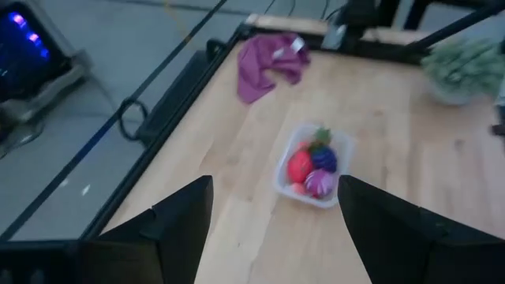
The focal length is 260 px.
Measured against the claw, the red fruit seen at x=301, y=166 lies right.
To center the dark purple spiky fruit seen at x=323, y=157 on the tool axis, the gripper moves 12.2 centimeters to the right and 13.7 centimeters down.
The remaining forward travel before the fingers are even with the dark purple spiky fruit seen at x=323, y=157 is 35.9 centimeters.
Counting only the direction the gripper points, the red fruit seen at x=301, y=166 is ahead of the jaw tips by 35.3 centimeters.
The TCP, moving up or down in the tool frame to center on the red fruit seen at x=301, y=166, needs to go 15.4 centimeters down.
